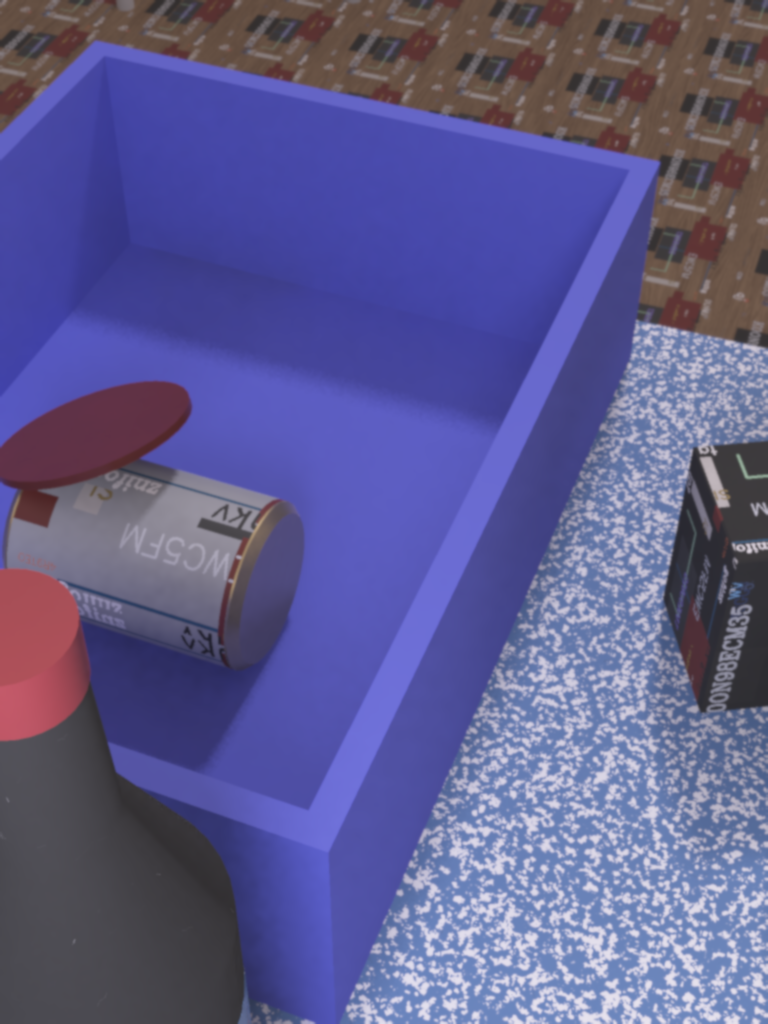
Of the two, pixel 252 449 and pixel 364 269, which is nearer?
pixel 252 449

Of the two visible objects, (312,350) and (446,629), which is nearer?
(446,629)

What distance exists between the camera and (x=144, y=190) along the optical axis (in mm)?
854

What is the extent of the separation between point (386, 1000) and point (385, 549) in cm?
22.1

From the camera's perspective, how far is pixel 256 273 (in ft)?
2.839

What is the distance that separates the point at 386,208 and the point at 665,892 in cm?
37.6

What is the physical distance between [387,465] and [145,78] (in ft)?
0.780

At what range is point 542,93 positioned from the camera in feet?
7.964

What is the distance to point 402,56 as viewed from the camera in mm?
2503

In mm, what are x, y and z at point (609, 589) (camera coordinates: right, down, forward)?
(102, 35, 710)

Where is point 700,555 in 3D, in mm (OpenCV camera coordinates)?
(129, 18, 640)

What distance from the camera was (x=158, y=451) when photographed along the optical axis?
768 mm

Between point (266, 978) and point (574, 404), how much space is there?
28.1 cm

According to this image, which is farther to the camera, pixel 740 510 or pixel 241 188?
pixel 241 188

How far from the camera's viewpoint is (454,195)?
0.779 metres

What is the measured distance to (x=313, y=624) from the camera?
692 mm

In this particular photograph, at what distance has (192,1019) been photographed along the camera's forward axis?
1.221ft
